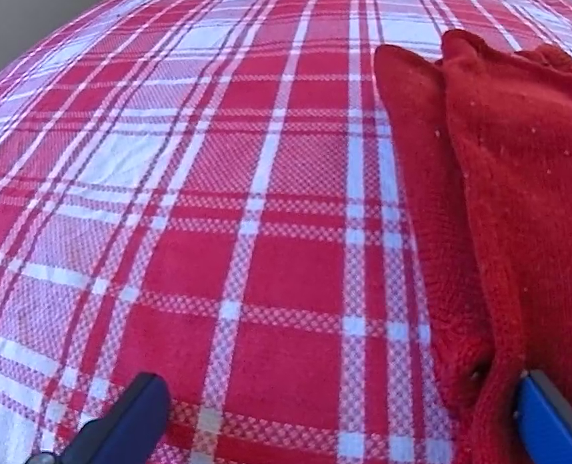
what's the real distance point (63, 336) to point (327, 90)
A: 339 millimetres B: 186 millimetres
B
how far away is point (239, 104) from the camera in this shot
A: 147 millimetres B: 229 millimetres
B
Tell me how far into the scene point (432, 85) sits, measured from the camera.
A: 170 millimetres B: 399 millimetres C: 111 millimetres D: 260 millimetres
A
What depth would a depth sensor at the camera report for point (63, 336)?
A: 78 millimetres B: 134 millimetres
B
From where this photo was taken, how far away is point (391, 461)?
A: 387 millimetres B: 788 millimetres C: 94 millimetres D: 191 millimetres
C
How far back from the lens is point (327, 90)?
A: 493 millimetres B: 227 millimetres
B
